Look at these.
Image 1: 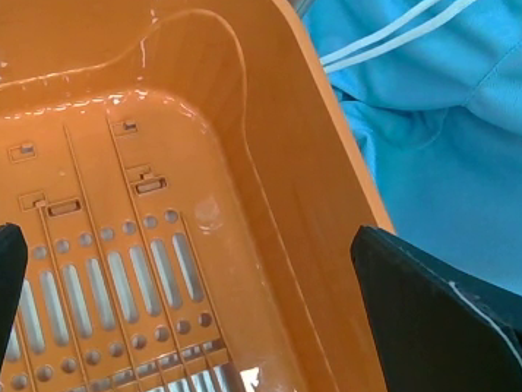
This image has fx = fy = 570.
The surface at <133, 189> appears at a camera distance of 0.408 metres.
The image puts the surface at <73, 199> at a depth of 0.393 metres.
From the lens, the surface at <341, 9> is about 0.490 metres away.
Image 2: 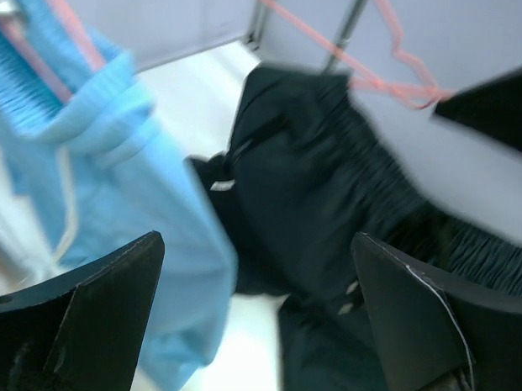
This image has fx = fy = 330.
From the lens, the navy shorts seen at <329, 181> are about 0.294 metres away.
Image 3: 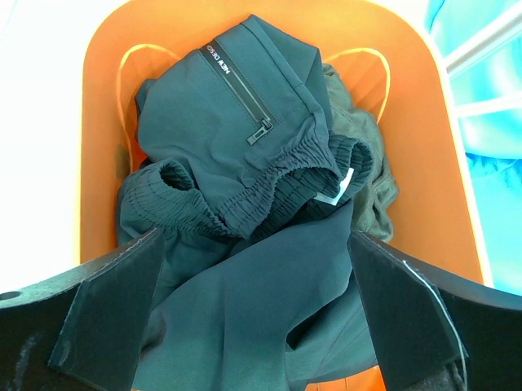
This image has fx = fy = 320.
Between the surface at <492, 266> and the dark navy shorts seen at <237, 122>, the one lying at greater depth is the surface at <492, 266>.
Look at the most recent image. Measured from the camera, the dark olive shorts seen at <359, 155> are 0.256 metres away.
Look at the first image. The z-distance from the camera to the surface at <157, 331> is 0.388 metres.
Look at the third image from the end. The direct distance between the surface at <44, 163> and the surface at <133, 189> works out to 0.066 metres.
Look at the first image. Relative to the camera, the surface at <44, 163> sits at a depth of 0.393 metres.
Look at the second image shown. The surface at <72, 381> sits 0.079 metres from the camera.
